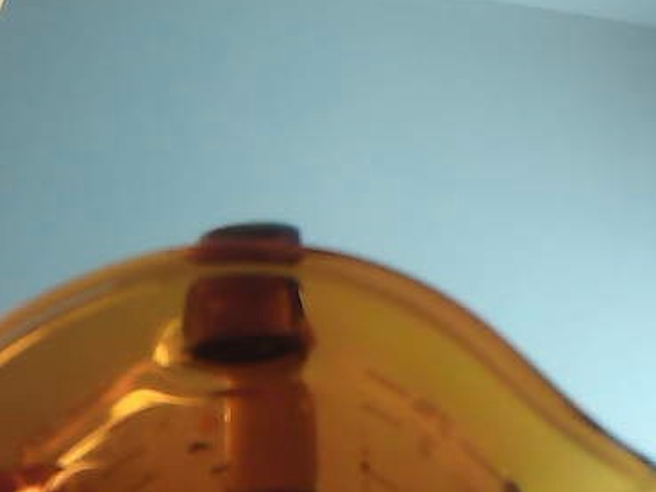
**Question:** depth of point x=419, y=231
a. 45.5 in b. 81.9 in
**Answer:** b.

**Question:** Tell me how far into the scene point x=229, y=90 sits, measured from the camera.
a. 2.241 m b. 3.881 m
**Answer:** a.

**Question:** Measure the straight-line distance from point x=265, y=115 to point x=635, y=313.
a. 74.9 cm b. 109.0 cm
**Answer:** b.

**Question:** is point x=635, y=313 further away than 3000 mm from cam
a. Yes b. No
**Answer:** b.

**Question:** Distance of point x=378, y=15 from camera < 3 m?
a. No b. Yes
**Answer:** b.

